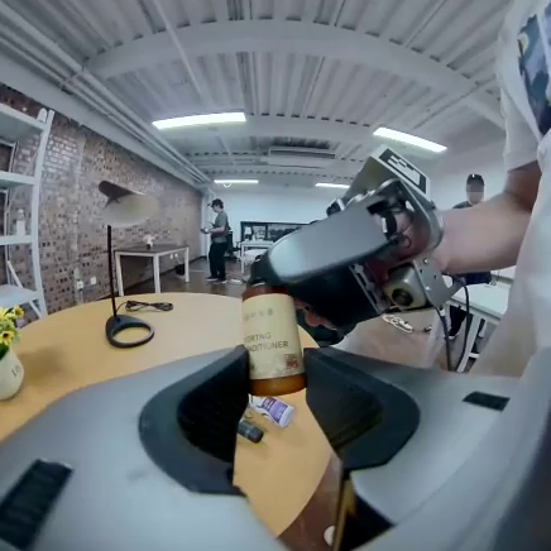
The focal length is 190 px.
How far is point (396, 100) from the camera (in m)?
2.010
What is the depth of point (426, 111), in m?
2.026
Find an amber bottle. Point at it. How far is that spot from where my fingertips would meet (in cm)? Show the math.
Where the fingertips would meet: pixel (285, 337), depth ≈ 11.0 cm
Amber bottle: pixel (273, 344), depth ≈ 9.3 cm
Ahead = object depth - fingertip depth = 9.3 - 11.0 = -1.7 cm
Right of the fingertips ≈ -0.7 cm
Down from the fingertips ≈ -0.4 cm
Distance = √(ahead² + right² + down²) = √((-1.7)² + (-0.7)² + (-0.4)²) = 1.9 cm
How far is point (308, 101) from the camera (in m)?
2.421
